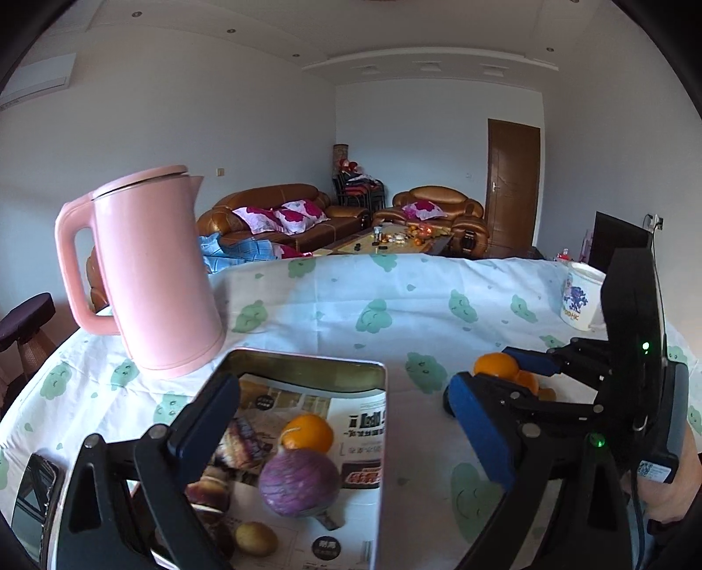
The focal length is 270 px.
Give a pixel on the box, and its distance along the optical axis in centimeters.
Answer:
[307,362], 23.4 centimeters

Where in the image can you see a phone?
(33, 500)

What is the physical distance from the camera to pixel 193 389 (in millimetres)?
246

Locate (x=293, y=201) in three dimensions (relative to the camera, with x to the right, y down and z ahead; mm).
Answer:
(-606, -1198, 3073)

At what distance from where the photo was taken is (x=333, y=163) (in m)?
4.277

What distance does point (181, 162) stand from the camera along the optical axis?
1980 mm

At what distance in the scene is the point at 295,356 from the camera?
0.233 metres

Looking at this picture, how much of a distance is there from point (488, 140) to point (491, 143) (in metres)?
0.063

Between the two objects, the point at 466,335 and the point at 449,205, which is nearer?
the point at 466,335

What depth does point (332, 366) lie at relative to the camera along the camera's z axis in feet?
0.762

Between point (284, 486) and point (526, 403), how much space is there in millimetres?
151

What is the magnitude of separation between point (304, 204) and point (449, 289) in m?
2.883

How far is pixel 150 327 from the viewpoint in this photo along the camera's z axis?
0.236 metres

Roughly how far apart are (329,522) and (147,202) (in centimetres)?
30.3

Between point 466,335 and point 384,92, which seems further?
point 384,92

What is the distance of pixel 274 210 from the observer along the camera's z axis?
2.687 metres

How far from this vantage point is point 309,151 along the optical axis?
3.647 metres

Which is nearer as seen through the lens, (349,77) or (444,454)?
(444,454)

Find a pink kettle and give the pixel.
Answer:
(149,268)

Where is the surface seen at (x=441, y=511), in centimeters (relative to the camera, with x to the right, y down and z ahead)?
(6.9, 14.9, 13.6)
